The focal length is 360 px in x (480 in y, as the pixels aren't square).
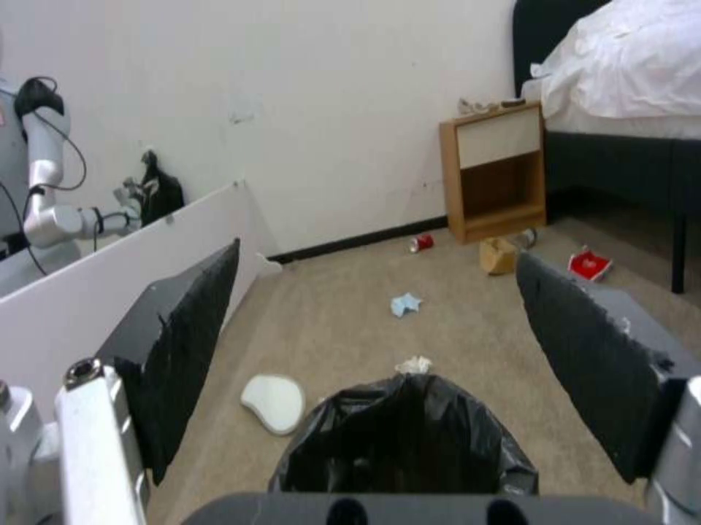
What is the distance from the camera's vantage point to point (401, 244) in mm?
1891

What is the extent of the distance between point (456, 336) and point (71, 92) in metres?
2.19

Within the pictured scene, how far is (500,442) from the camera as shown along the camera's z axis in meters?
0.35

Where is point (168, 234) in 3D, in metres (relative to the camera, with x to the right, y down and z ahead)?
(-0.587, -0.068, 1.146)

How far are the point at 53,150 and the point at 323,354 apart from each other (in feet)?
3.29

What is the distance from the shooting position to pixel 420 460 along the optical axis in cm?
44.1

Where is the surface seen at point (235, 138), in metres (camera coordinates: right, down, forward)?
(-0.622, -0.508, 1.932)

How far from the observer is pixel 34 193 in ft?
3.53

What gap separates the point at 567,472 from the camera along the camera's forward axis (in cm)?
64.2

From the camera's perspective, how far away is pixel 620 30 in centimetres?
135.1

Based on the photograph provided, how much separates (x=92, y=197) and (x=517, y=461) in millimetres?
2373

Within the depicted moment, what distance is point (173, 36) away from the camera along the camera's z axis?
1.84 meters

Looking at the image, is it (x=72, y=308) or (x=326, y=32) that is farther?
(x=326, y=32)

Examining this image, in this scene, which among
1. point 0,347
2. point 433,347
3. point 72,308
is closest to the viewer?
point 0,347

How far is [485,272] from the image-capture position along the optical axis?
1395mm

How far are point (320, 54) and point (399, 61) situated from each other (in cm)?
40.5

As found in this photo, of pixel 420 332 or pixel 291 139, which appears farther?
pixel 291 139

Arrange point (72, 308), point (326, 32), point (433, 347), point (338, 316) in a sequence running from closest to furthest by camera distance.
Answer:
point (72, 308), point (433, 347), point (338, 316), point (326, 32)

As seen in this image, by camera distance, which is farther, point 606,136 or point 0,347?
point 606,136

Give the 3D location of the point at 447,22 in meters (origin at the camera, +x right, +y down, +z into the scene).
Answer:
(0.496, -0.909, 1.782)

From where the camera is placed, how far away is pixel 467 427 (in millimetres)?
397

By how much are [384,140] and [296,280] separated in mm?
733

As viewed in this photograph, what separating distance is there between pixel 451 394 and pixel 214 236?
4.147ft
